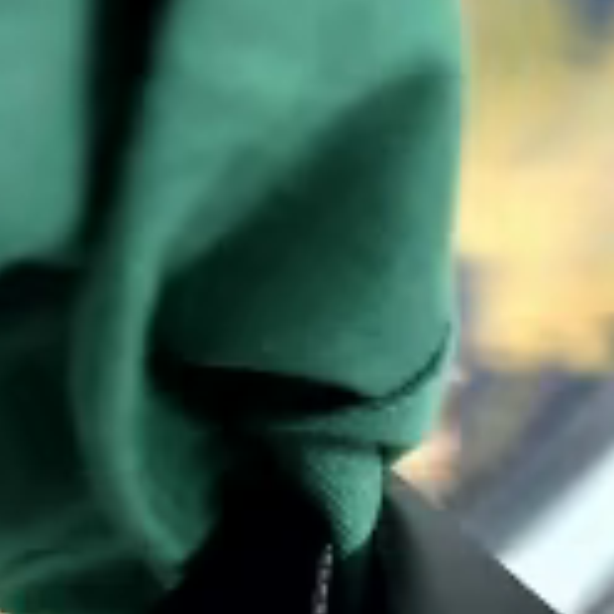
Let me check the distance from point (x=492, y=225) to point (x=606, y=274).
A. 17.0 cm
B. 12.1 cm
C. 8.6 cm
D. 6.1 cm
Answer: D
Let me check the distance from point (x=601, y=378) to point (x=458, y=368).
A. 7.1 cm
B. 4.5 cm
Answer: A
Let me check the distance from point (x=507, y=358) to point (x=591, y=373).
A. 13.5 cm
B. 7.6 cm
C. 4.2 cm
Answer: C
i need the depth for point (x=601, y=378)
A. 31.9 cm
B. 45.6 cm
C. 22.3 cm
Answer: B
Would point (x=591, y=373) be more than 35 cm from the camera in this shot?
A. Yes
B. No
Answer: A
Depth estimate for point (x=606, y=274), please.
A. 44.9 cm
B. 24.0 cm
C. 156.9 cm
D. 84.0 cm
Answer: A
Find the distance between point (x=507, y=358) and the camera.
A. 43.2 cm
B. 24.4 cm
Answer: A
